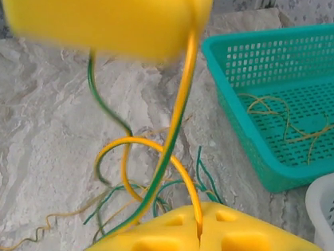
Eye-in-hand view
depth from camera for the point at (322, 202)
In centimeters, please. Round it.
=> 30 centimeters or so.
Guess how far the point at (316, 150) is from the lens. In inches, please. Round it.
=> 18 inches, roughly.
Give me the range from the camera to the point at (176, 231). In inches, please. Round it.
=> Roughly 3 inches.
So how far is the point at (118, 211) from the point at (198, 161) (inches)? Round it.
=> ~5 inches
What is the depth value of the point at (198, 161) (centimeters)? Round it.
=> About 45 centimeters.
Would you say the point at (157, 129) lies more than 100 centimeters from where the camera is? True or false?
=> false
